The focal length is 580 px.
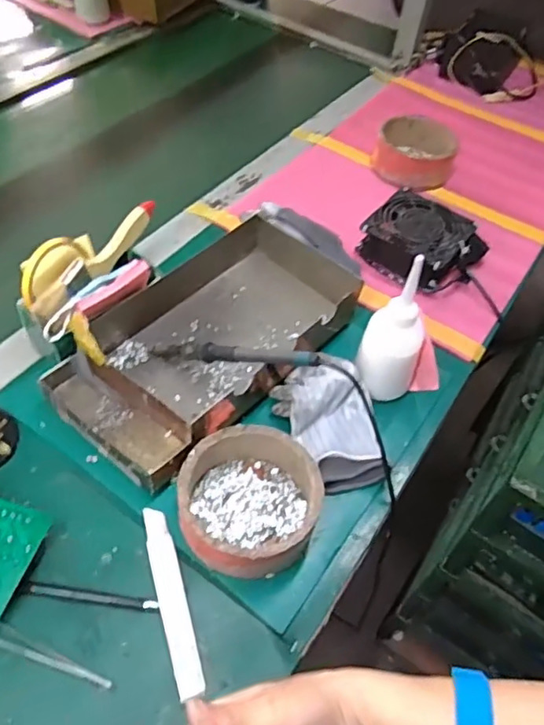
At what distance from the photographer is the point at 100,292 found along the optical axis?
0.580 metres

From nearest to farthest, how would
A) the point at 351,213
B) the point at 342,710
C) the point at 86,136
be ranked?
the point at 342,710 < the point at 351,213 < the point at 86,136

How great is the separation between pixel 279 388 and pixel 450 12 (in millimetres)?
975

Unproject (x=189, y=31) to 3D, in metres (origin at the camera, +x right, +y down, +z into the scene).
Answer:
(-0.169, -0.682, 1.199)

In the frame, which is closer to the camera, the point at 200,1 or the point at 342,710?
the point at 342,710

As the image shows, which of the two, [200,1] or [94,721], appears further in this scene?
[200,1]

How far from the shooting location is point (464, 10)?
1144 millimetres

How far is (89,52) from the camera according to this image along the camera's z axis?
1.087 m

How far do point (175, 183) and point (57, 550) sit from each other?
0.624m

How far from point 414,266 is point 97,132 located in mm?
660

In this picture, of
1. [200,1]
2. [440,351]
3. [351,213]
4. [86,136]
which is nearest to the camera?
[440,351]

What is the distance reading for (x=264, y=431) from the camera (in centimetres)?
54.4

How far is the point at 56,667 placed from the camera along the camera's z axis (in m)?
0.451

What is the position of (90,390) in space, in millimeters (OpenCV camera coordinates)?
(-188, 29, 603)

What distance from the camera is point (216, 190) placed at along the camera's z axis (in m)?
0.867

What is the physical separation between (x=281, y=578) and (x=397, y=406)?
228 millimetres

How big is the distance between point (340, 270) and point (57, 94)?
0.657 meters

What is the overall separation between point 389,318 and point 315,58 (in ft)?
2.485

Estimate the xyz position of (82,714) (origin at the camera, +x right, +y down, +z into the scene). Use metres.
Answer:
(-0.141, 0.261, 0.433)

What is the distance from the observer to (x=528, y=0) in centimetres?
107.2

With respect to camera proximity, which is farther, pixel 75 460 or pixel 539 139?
pixel 539 139

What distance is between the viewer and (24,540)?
0.488m

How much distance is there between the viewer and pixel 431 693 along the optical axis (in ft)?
1.063
